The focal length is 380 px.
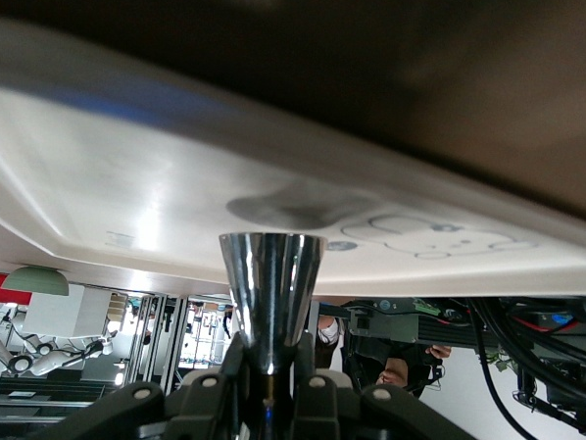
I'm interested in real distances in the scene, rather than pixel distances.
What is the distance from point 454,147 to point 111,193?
115mm

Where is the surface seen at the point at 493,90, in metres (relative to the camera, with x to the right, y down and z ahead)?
(0.033, -0.021, 0.062)

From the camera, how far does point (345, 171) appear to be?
7.7 cm

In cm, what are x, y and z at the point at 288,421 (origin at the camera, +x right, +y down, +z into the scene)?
(-0.1, 6.8, 12.7)

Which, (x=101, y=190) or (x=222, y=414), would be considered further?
(x=101, y=190)

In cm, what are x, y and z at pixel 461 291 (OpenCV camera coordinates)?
(9.2, 3.9, 20.6)

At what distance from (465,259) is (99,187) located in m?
0.159

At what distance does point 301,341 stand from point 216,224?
0.063 m

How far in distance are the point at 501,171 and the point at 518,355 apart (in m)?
0.220

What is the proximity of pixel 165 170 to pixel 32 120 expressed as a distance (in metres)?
0.031

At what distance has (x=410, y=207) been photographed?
9.1cm

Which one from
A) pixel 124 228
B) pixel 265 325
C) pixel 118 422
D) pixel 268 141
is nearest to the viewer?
pixel 268 141

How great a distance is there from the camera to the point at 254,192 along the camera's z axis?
114 millimetres

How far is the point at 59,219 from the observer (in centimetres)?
19.7

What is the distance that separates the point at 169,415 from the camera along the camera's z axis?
0.357 feet

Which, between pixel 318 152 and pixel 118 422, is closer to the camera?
pixel 318 152

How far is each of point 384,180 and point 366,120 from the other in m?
0.013

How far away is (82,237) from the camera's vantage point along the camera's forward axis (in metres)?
0.255

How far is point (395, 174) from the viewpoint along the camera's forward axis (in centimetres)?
7.7

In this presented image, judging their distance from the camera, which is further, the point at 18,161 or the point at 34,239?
the point at 34,239

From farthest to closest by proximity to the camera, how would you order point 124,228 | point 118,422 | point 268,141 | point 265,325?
1. point 124,228
2. point 265,325
3. point 118,422
4. point 268,141

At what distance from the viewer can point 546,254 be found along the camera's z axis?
0.148 meters

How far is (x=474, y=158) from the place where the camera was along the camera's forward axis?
8.4 centimetres
